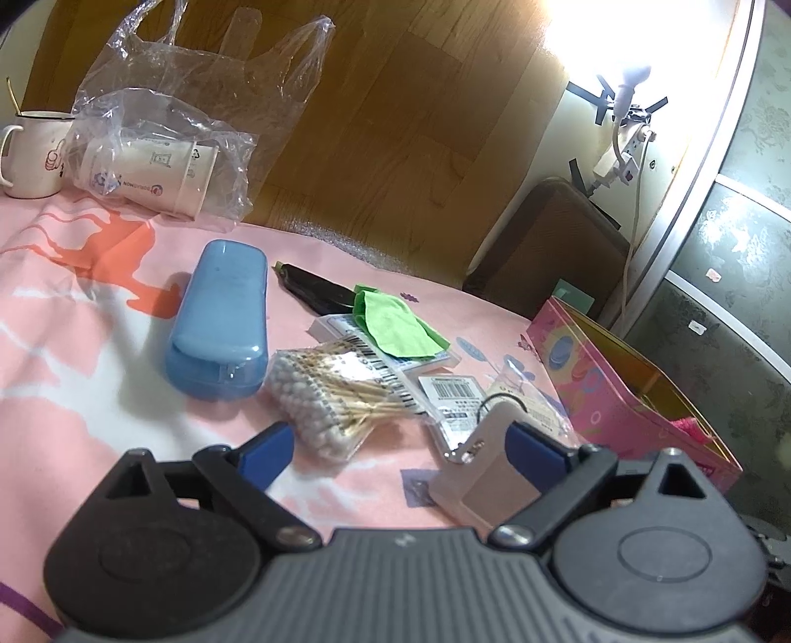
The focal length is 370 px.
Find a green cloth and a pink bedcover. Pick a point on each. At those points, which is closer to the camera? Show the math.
Green cloth: at (383, 315), depth ~ 28.8 cm
Pink bedcover: at (92, 280), depth ~ 17.2 cm
Compare the depths: 17.2 < 28.8
Closer to the camera: pink bedcover
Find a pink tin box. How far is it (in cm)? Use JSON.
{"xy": [619, 400], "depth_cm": 30.2}
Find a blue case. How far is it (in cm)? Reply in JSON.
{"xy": [218, 355], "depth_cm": 15.4}
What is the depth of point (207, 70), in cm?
30.3
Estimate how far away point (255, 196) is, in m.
0.424
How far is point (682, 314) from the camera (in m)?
0.625
